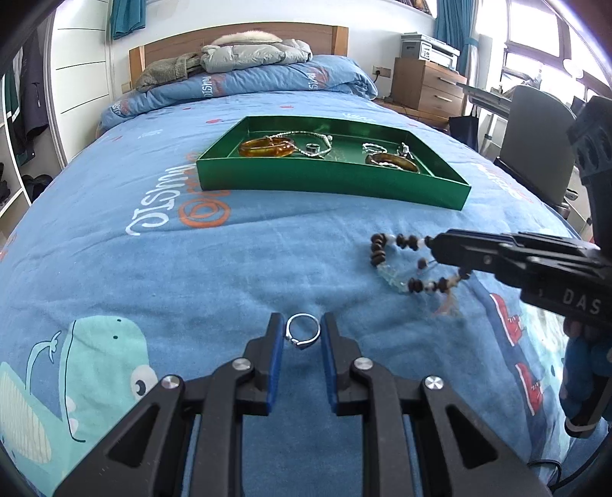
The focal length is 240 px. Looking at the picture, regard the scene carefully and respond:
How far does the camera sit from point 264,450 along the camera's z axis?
3.40 inches

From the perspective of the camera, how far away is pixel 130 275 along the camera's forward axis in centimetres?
14.8

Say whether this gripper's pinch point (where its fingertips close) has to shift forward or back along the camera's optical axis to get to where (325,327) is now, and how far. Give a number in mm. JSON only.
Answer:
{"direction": "back", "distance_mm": 23}

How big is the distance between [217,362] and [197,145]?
0.36m

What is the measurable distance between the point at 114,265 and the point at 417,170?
35.5 cm

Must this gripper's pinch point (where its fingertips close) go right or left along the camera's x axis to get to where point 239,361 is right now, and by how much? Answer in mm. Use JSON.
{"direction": "left", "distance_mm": 23}

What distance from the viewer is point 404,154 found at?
303 mm

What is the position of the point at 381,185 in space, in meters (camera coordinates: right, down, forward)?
(0.078, -0.072, 0.218)

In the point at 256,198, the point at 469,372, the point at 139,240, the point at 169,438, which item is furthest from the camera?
the point at 256,198

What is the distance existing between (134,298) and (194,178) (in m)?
0.17

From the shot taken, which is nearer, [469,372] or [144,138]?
[469,372]

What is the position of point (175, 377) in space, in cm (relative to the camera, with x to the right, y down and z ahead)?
(-4.5, 4.2, 6.6)

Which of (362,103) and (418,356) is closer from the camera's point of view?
(418,356)

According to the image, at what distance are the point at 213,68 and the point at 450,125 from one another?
165.9cm

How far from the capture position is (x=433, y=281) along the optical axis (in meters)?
0.15

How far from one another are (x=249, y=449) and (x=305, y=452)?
0.090ft

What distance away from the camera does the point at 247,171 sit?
212 millimetres

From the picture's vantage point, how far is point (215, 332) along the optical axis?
0.13 m

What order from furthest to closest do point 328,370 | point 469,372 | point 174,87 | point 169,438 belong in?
point 174,87 > point 469,372 > point 328,370 > point 169,438

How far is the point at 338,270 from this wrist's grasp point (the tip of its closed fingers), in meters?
0.05

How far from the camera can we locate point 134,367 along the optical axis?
104 mm

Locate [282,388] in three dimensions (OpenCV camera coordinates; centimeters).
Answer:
(-1.1, 6.8, 10.9)

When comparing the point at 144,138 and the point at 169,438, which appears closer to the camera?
the point at 169,438

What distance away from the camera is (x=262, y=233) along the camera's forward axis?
0.599 ft

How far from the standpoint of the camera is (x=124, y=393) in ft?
0.30

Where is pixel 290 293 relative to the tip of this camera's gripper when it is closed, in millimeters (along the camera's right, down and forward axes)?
(-8, -12, 16)

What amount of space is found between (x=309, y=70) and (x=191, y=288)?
4.284ft
